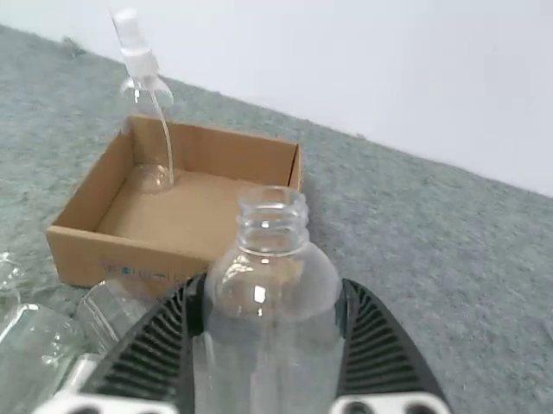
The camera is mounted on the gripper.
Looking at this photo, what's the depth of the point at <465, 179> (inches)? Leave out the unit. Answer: 18.4
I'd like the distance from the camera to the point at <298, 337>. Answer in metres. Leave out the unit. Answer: 0.113
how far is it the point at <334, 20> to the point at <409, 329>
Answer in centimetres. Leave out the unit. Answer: 32.5
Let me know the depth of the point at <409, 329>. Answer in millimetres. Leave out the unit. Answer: 298
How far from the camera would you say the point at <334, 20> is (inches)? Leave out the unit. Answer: 16.7
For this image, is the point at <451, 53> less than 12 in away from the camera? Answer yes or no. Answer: No.
